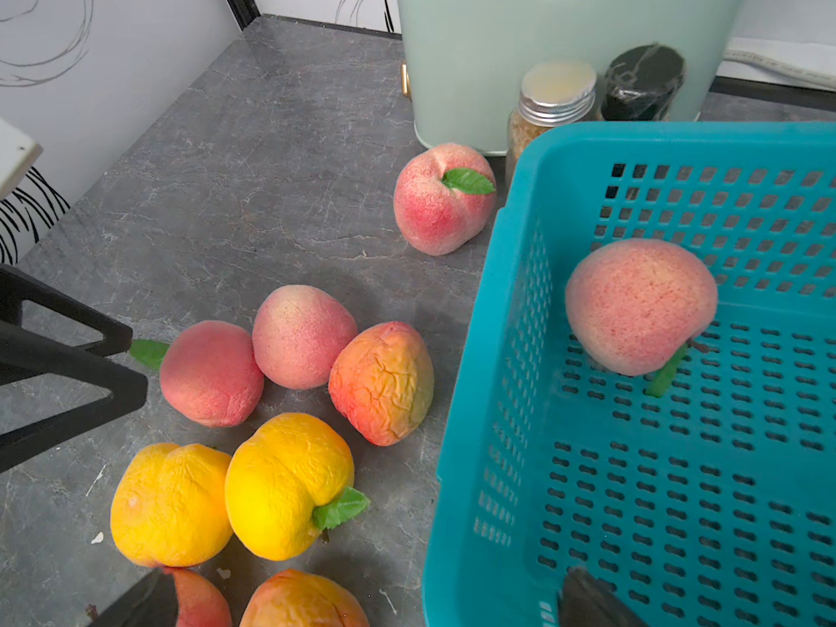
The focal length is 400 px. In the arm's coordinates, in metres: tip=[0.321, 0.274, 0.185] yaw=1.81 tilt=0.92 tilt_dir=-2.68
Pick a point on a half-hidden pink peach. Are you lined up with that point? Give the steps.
Half-hidden pink peach: at (198, 626)
Spot straight below the gripper: (421, 534)
Gap right in the image ≈ -0.134 m
Gap up in the image ≈ -0.047 m
Image right, in the arm's axes = (cos(yaw), sin(yaw)) = (cos(1.81), sin(1.81)) = (-0.237, 0.972)
Image up, in the arm's axes = (-sin(yaw), cos(yaw)) = (-0.972, -0.237)
Move = gap right · image right + gap up · image up = -0.134 · (-0.237, 0.972) + (-0.047) · (-0.972, -0.237) = (0.077, -0.119) m
New position = tip + move = (0.321, 0.274) + (0.077, -0.119) = (0.398, 0.155) m
Distance to move = √(0.077² + (-0.119)²) = 0.142 m
Lined up (within 0.02 m)? 0.142 ≥ 0.02, so no
